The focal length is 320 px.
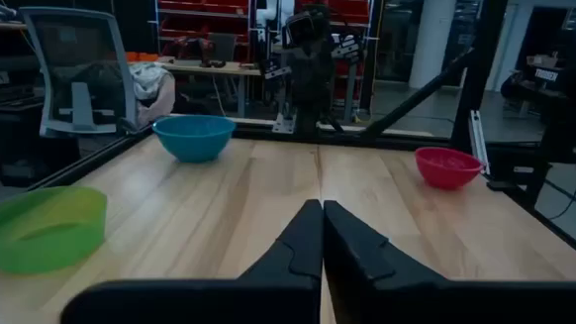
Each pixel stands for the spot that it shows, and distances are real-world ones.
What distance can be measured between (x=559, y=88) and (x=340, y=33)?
587 millimetres

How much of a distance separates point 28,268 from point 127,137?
39.6cm

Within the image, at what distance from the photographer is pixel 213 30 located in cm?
355.3

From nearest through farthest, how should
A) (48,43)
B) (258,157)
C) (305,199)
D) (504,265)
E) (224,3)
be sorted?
1. (504,265)
2. (305,199)
3. (258,157)
4. (48,43)
5. (224,3)

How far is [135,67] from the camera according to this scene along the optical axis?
188.5cm

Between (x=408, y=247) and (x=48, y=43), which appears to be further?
(x=48, y=43)

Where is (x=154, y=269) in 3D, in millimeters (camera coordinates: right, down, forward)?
(-135, 109, 329)

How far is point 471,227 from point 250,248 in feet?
1.01

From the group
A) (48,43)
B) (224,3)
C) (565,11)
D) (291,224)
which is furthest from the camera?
(565,11)

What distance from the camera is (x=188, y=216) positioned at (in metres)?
0.42

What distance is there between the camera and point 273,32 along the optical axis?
250.4cm

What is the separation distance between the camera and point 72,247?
0.33 m

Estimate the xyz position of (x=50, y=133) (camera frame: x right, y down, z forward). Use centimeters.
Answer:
(-129.4, -15.7, 178.2)

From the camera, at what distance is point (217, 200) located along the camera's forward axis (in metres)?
0.47

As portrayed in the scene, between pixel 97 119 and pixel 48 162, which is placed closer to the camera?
pixel 97 119

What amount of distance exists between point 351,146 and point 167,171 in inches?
15.82

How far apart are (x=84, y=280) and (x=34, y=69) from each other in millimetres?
3343

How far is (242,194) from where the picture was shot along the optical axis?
0.49 metres

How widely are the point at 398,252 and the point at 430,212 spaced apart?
1.466 ft

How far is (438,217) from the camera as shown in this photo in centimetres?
45.9

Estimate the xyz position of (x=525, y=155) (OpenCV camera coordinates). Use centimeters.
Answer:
(57.9, -1.7, 75.5)

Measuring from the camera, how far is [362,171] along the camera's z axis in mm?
600
